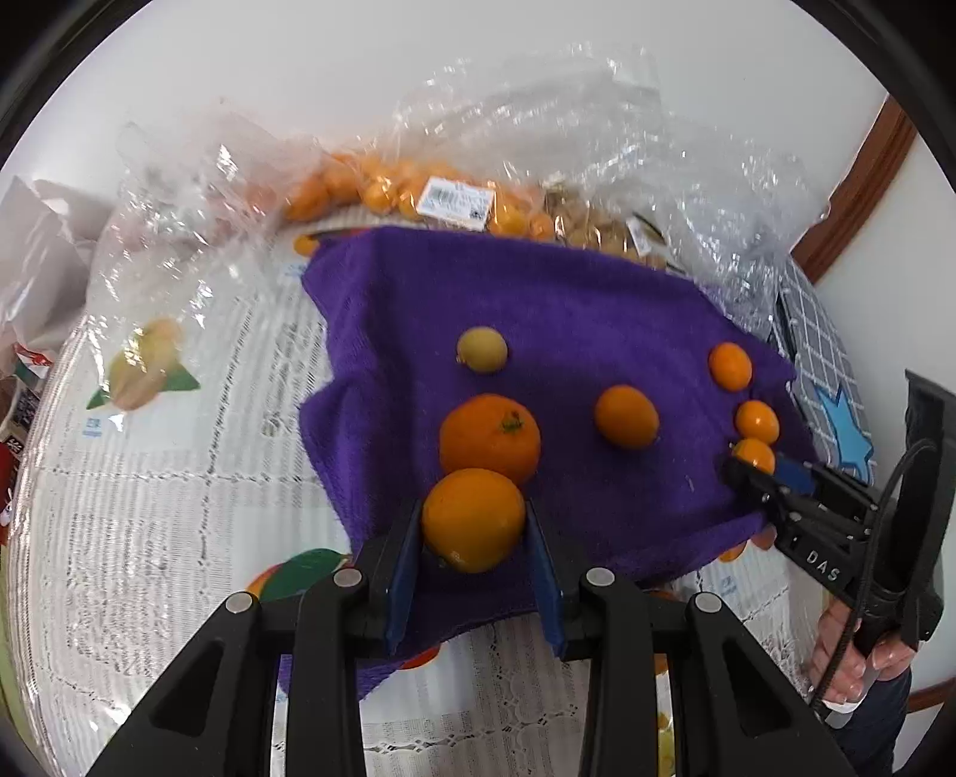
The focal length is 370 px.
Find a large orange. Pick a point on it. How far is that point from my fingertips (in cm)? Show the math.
Where the fingertips would meet: pixel (471, 509), depth ≈ 13.1 cm
Large orange: pixel (493, 433), depth ≈ 13.9 cm
Ahead = object depth - fingertip depth = 13.9 - 13.1 = 0.8 cm
Right of the fingertips ≈ 0.8 cm
Down from the fingertips ≈ -2.7 cm
Total distance = sqrt(ahead^2 + right^2 + down^2) = sqrt(0.8^2 + 0.8^2 + (-2.7)^2) = 2.9 cm
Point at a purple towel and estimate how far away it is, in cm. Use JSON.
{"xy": [585, 322], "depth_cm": 24.4}
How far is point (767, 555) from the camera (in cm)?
18.1
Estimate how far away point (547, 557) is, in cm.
8.7
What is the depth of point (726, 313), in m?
0.265
